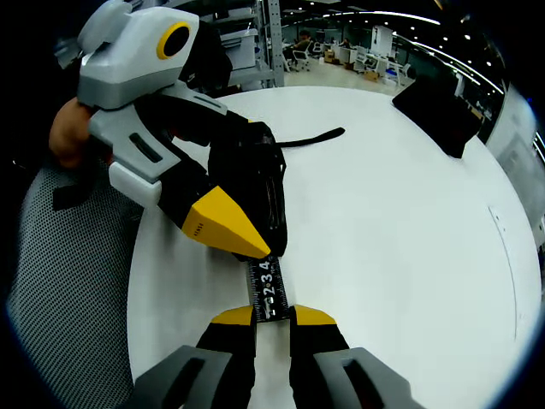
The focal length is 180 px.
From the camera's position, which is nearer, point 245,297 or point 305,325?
point 305,325

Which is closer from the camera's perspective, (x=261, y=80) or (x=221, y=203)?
(x=221, y=203)

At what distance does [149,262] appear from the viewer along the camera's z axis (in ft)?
0.496

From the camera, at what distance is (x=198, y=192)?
3.36 inches

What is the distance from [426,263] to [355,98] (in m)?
0.394

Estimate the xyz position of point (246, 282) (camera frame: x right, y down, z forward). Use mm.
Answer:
(-21, 64, 139)

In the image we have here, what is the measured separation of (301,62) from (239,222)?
4.625m

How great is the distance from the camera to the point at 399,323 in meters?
0.099

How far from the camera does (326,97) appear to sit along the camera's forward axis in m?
0.360

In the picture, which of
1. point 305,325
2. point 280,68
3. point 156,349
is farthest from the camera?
point 280,68

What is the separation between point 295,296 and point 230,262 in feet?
0.208

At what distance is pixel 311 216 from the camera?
171 mm

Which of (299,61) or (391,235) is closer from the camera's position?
(391,235)

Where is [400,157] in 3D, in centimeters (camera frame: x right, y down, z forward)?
(19.0, -7.4, 21.5)

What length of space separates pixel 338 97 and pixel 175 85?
1.210ft

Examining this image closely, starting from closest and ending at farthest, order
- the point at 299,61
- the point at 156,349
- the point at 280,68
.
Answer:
the point at 156,349
the point at 280,68
the point at 299,61

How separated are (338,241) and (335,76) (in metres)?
3.704

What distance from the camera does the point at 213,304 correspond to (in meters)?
0.128

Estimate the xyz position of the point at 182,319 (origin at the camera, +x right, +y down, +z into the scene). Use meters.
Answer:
(-0.078, 0.097, 0.118)

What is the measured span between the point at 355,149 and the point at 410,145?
0.402ft

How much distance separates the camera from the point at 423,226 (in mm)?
146

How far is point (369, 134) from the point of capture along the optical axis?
25.1 centimetres

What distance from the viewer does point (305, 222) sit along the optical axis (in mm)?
168
